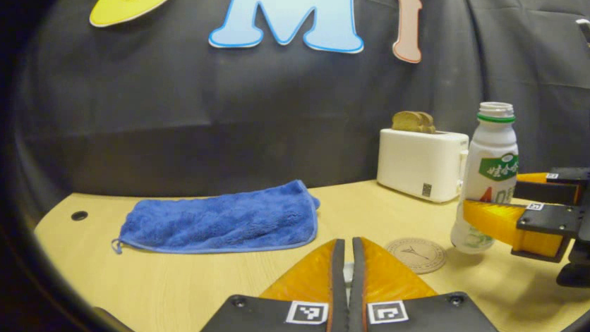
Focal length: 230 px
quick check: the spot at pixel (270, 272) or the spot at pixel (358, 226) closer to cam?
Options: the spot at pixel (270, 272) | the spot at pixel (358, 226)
the spot at pixel (270, 272)
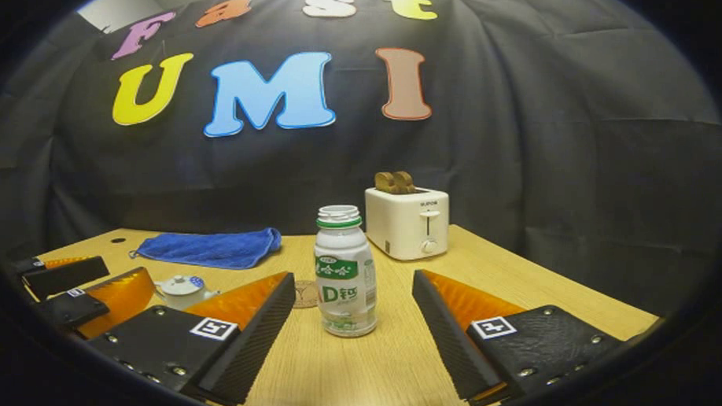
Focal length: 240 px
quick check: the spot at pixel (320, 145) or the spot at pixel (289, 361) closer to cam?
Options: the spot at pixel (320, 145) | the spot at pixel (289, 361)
the spot at pixel (289, 361)
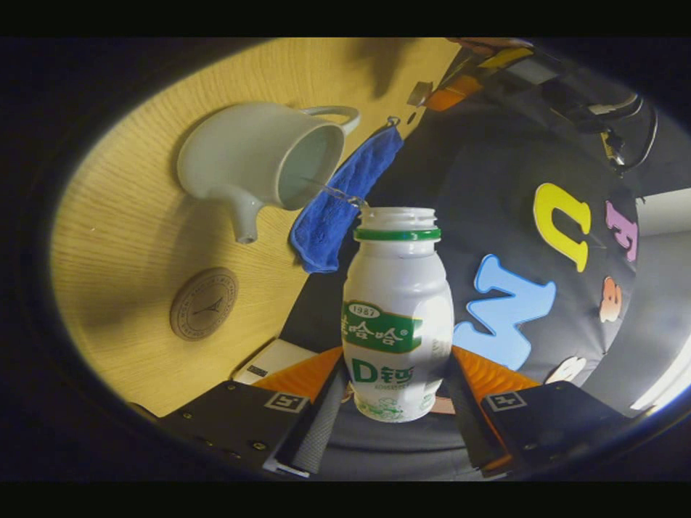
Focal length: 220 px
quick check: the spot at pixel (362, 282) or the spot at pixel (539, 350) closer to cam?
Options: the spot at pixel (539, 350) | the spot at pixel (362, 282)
the spot at pixel (362, 282)
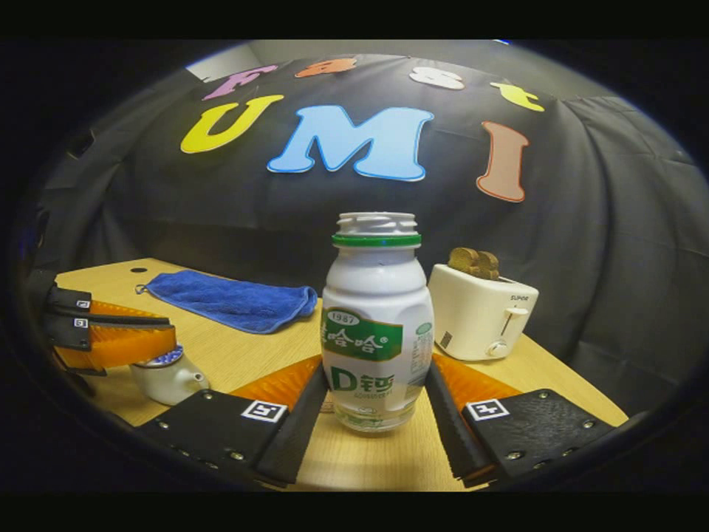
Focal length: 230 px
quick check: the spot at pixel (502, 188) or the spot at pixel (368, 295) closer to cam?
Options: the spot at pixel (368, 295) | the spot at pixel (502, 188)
the spot at pixel (368, 295)
